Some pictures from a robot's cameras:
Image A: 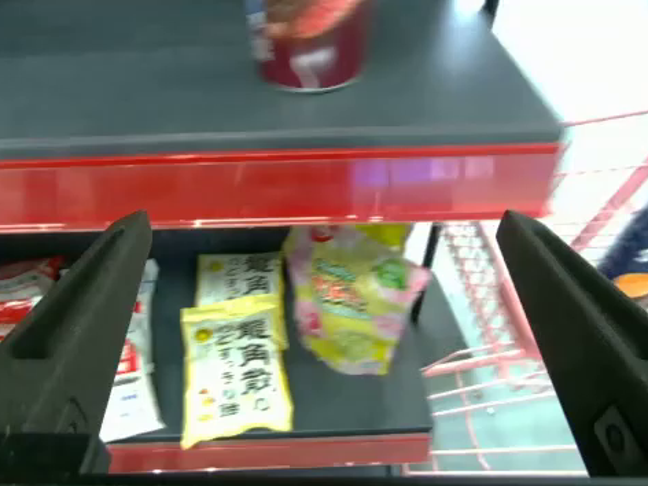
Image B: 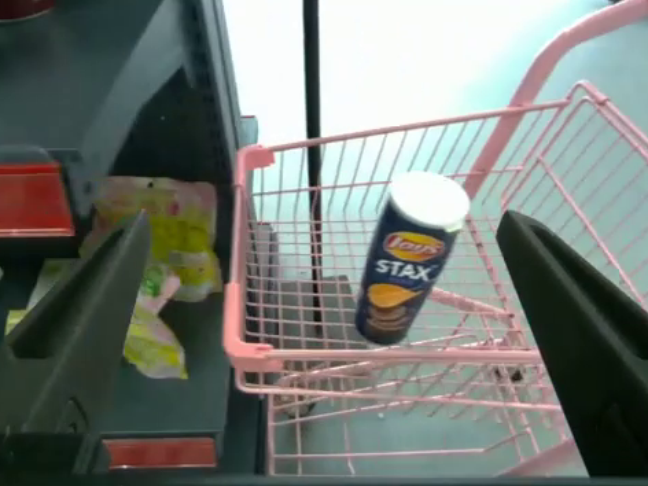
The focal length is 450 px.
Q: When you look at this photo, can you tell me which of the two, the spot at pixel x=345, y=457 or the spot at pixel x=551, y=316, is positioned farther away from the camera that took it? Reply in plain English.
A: The spot at pixel x=345, y=457 lies farther out.
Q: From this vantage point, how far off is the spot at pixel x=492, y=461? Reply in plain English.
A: Roughly 91.5 cm from the viewpoint.
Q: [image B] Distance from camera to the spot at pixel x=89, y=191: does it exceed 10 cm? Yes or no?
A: yes
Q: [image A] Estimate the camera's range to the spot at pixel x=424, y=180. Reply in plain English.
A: Approximately 21.6 cm.
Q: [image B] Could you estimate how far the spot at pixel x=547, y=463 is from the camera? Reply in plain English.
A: 48.7 cm, roughly.
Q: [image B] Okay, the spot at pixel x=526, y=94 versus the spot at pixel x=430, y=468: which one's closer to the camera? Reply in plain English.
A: That would be the spot at pixel x=526, y=94.
